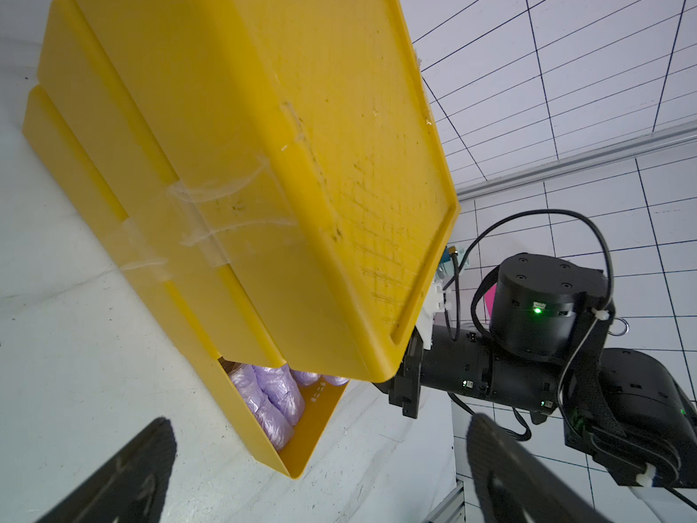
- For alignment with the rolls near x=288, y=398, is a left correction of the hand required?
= Yes.
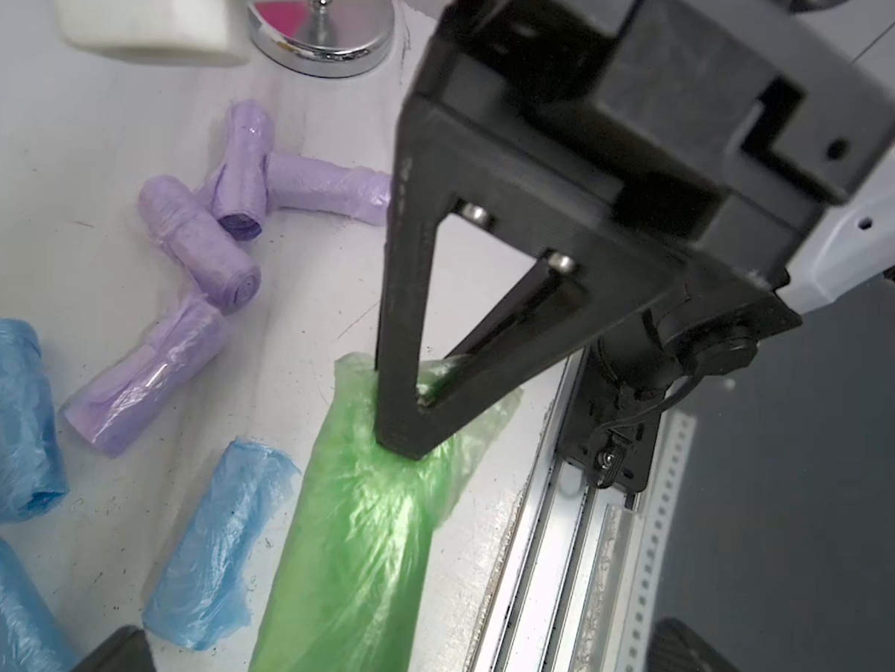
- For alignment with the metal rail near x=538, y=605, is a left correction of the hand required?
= No.
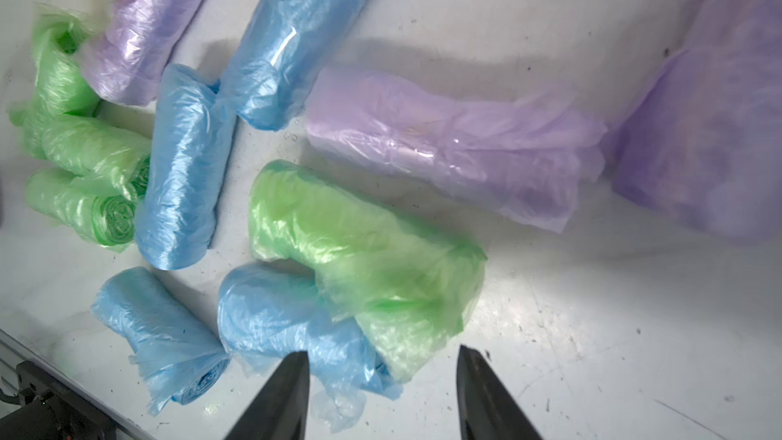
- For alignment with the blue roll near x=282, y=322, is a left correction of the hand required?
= Yes.
